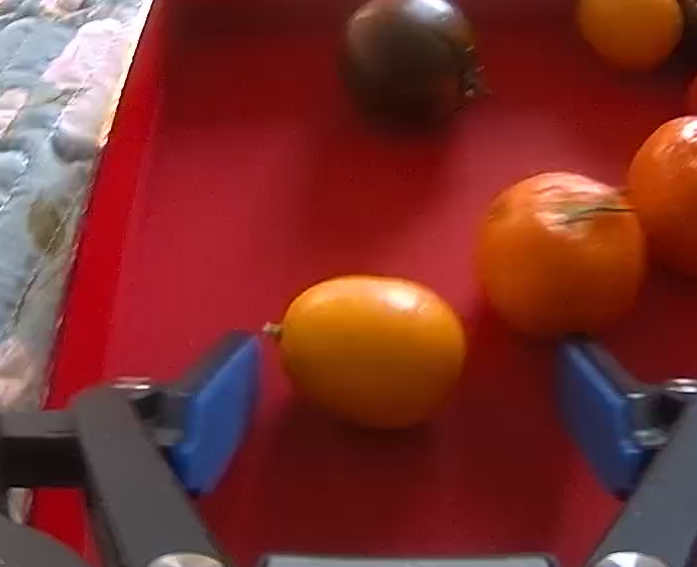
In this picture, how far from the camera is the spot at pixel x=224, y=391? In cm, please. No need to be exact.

around 12 centimetres

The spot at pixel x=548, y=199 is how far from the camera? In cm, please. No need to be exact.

around 16 centimetres

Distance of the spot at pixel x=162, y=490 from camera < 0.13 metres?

yes

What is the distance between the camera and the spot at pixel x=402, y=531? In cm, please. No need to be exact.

around 15 centimetres

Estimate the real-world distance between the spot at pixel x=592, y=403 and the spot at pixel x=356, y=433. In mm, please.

around 60 millimetres

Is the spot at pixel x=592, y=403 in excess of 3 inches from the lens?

yes

